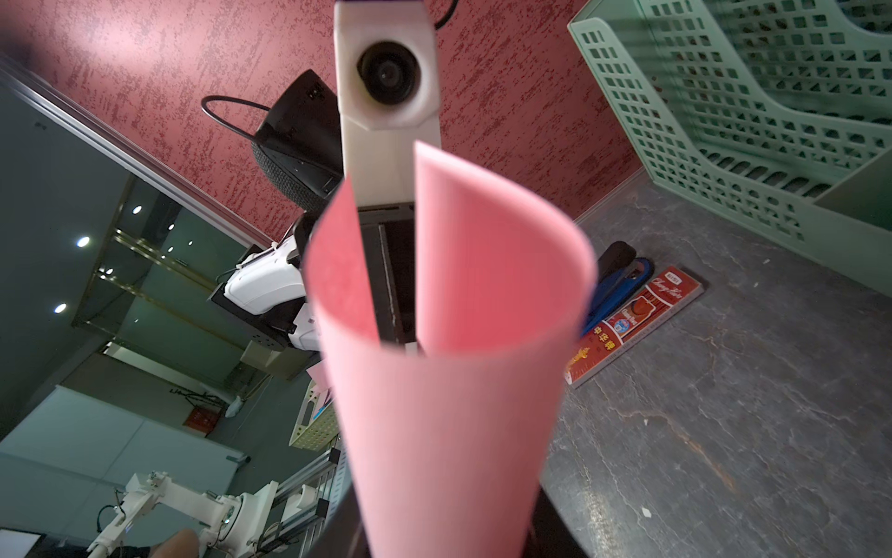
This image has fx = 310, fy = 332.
Which side of the fingers is the red box @ 670,291 on, and how far over? (Unit: cm)
Answer:
28.4 right
Along the line the hand is pointing, how far ahead of the fingertips does the red box @ 670,291 lie? (Unit: cm) Digits only.
Answer:
27.8
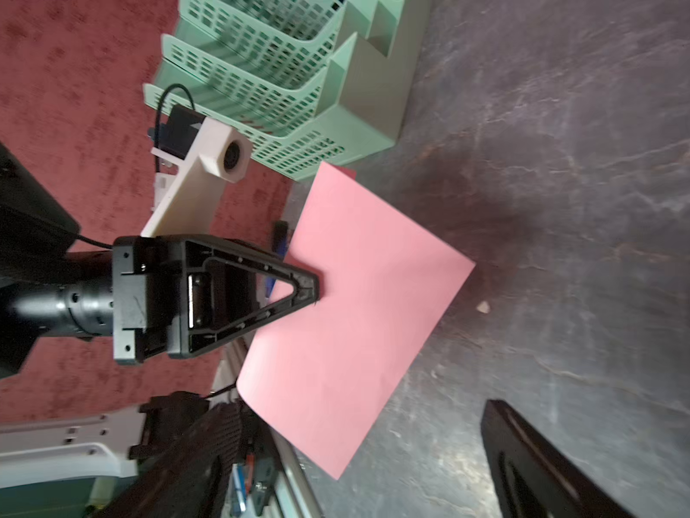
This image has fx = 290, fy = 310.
Which side of the fingers is the green tray rack @ 333,119 on, and how far over? (Unit: cm)
Answer:
2.9 left
Along the line the hand is pointing, how far ahead of the fingertips does the paper @ 330,358 lie? (Unit: cm) Digits only.
Answer:
7.1
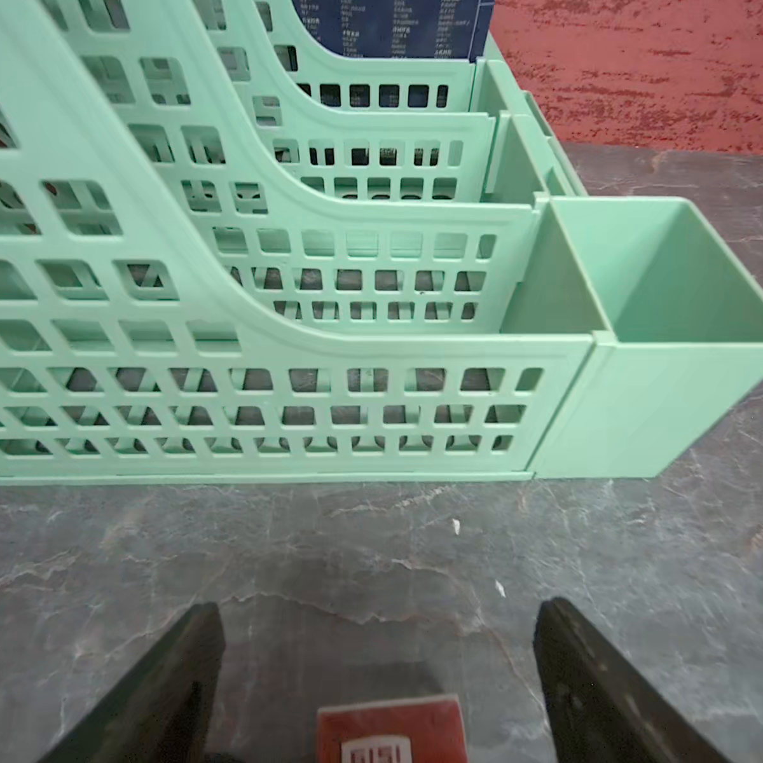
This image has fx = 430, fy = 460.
Which side of the fingers is the green tray rack @ 4,266 on, and how far over? (Unit: cm)
Answer:
10.6 left
Along the line the hand is pointing, how far ahead of the fingertips does the green tray rack @ 4,266 lie? (Unit: cm) Digits only.
Answer:
5.9
